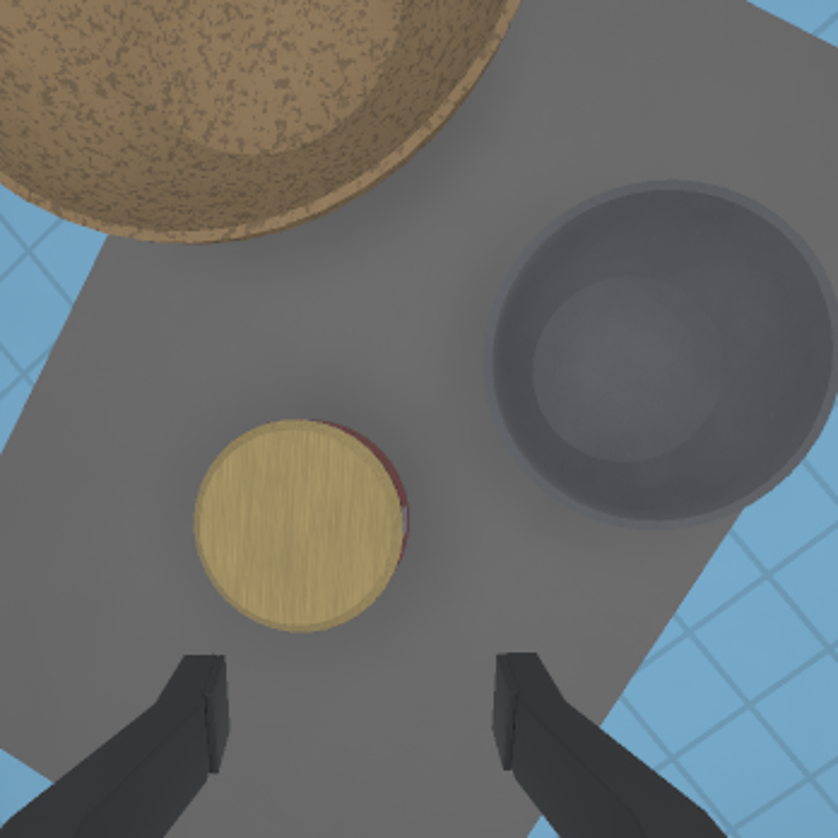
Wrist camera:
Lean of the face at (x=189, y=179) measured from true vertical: 42°
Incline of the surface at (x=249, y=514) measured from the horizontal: 0°
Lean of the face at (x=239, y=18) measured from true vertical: 90°
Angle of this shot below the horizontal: 85°
